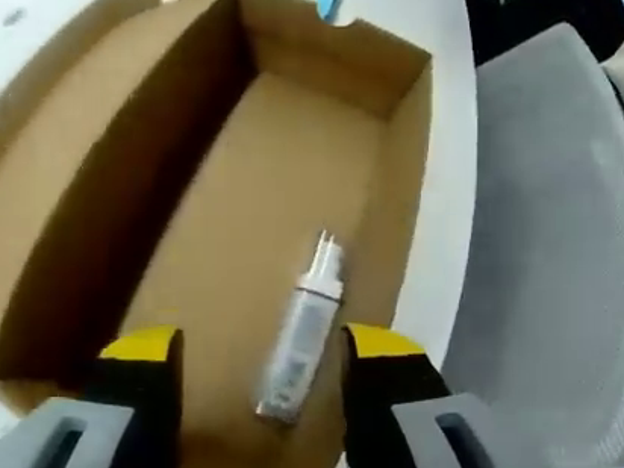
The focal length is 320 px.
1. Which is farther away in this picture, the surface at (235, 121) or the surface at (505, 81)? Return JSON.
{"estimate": "surface at (505, 81)"}
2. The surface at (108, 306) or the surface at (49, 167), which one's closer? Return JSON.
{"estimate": "surface at (49, 167)"}
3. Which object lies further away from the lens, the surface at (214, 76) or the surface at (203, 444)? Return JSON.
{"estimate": "surface at (214, 76)"}
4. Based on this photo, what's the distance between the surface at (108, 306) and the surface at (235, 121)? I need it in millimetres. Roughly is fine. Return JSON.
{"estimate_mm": 167}
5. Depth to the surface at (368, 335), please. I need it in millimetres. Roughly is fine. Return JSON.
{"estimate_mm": 111}
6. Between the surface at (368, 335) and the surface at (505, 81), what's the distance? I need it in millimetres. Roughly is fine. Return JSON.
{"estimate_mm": 375}
